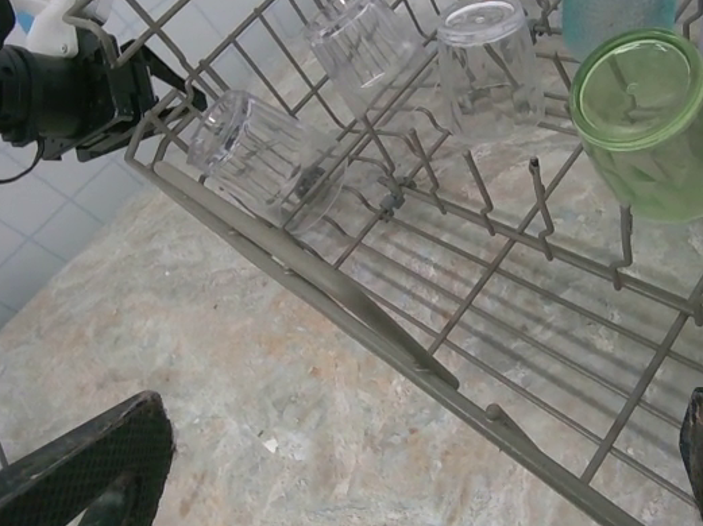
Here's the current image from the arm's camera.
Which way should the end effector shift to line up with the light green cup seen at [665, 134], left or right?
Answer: Right
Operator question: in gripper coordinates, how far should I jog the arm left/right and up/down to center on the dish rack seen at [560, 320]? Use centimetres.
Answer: Right: 8.6 centimetres; down: 12.3 centimetres
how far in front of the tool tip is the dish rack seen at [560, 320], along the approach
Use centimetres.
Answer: 19.9 centimetres
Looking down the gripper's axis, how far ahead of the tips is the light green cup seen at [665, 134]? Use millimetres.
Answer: 163 millimetres
